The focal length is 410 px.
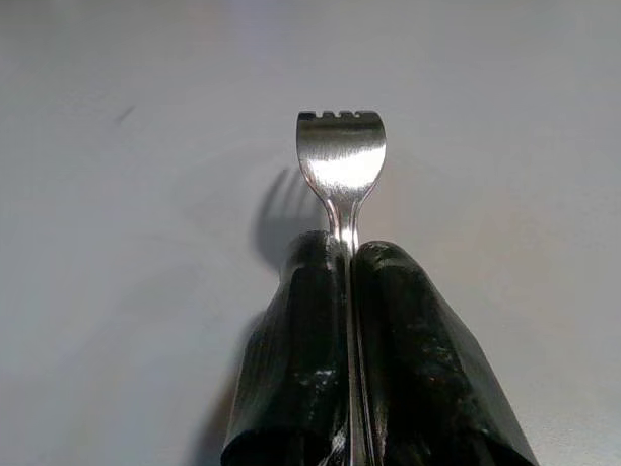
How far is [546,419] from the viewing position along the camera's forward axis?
9.4 cm

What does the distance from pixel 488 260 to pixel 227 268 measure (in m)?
0.081

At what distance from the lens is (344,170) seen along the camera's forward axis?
11.9 cm

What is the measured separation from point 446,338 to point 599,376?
6.3 centimetres

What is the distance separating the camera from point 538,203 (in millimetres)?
139

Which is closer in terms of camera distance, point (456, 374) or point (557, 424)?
point (456, 374)

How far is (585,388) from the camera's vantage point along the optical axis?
97 millimetres

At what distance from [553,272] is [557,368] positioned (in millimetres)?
31

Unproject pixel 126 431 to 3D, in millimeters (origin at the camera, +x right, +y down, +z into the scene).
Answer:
(-44, 48, 99)

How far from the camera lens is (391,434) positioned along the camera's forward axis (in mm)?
62

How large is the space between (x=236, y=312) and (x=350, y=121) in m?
0.066

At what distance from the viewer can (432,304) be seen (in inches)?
2.72

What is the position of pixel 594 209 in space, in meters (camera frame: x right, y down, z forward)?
(0.095, -0.008, 0.136)

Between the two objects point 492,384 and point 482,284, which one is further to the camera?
point 482,284

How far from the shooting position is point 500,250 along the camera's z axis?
0.420 feet

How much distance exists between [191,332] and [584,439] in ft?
0.326

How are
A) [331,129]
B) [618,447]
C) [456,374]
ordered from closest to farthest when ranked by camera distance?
1. [456,374]
2. [618,447]
3. [331,129]

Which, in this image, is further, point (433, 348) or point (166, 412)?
point (166, 412)

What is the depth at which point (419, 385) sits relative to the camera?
59mm

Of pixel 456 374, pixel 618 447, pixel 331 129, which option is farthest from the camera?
pixel 331 129

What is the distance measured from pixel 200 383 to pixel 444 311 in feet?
0.221

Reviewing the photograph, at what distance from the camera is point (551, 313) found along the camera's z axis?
0.367ft

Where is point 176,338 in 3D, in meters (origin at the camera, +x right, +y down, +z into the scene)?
(-0.037, 0.029, 0.115)
